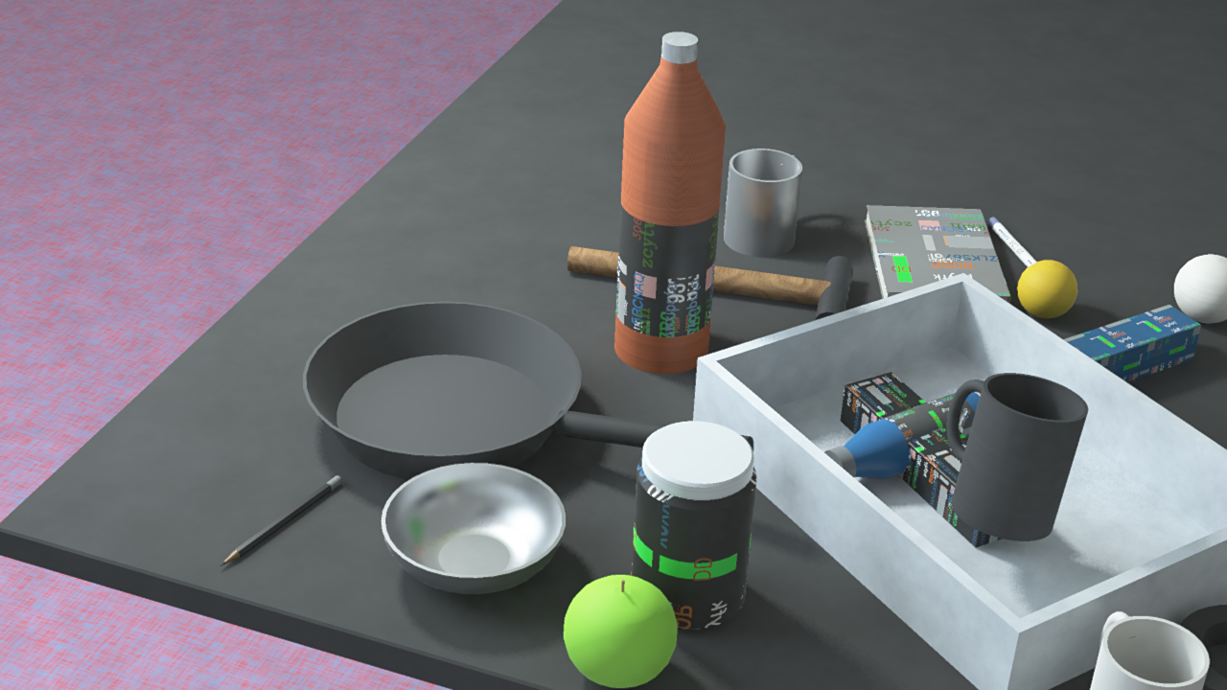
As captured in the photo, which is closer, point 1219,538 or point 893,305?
point 1219,538

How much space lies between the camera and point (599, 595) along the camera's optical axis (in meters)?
1.29

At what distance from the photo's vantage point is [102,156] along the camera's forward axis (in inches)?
145.65

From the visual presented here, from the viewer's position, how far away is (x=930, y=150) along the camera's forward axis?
2070 millimetres

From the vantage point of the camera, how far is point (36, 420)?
9.591 feet

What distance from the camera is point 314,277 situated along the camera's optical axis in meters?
1.78

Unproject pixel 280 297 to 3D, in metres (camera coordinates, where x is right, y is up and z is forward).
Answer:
(-0.321, 0.046, 1.751)

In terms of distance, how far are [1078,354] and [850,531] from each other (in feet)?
1.00

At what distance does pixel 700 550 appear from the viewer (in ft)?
4.34

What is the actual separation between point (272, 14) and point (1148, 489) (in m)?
3.21

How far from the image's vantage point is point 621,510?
149.2 centimetres

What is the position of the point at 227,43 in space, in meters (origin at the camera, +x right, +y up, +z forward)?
(-0.892, 0.697, 4.195)

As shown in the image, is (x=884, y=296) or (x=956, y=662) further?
(x=884, y=296)

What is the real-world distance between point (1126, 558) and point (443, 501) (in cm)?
55.2

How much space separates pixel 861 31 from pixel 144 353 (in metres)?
1.41

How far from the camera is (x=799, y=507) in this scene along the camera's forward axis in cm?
147.4

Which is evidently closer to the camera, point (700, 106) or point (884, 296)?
point (700, 106)
